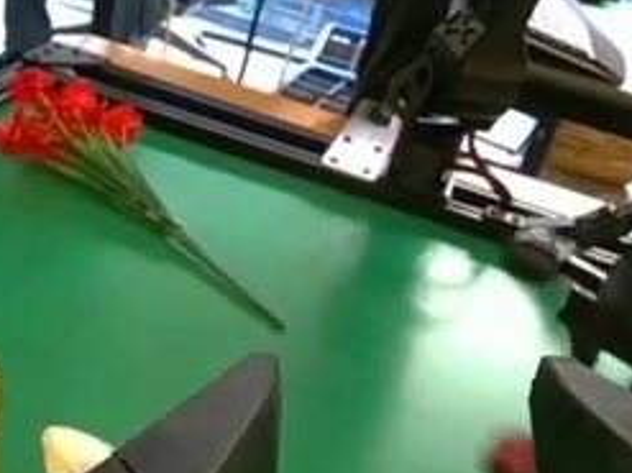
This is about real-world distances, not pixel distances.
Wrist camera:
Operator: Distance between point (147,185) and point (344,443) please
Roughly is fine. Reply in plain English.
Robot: About 27 cm apart.
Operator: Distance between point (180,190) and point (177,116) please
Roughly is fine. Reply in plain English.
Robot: About 12 cm apart.
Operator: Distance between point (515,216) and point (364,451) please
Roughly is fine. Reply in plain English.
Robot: About 33 cm apart.
